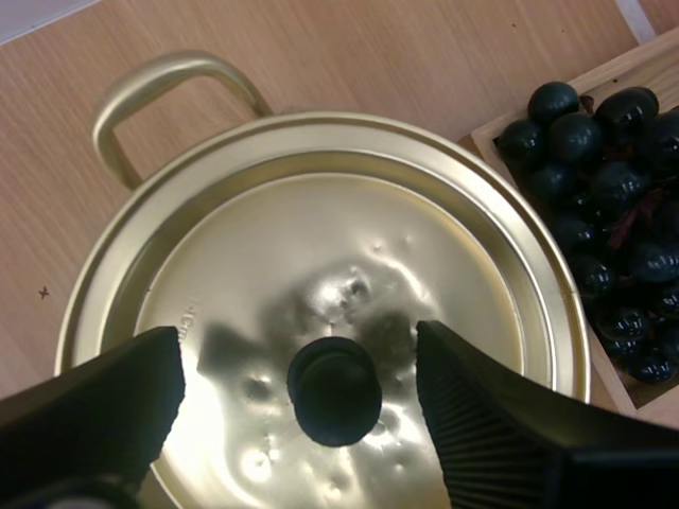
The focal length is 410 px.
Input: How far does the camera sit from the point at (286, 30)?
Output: 8.5 in.
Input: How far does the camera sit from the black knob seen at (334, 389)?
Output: 4.2 in.
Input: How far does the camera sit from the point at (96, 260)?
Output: 5.0 in.
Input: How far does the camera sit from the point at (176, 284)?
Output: 5.4 in.
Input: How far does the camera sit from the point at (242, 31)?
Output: 8.4 in.
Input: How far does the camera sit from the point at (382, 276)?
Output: 5.4 in.
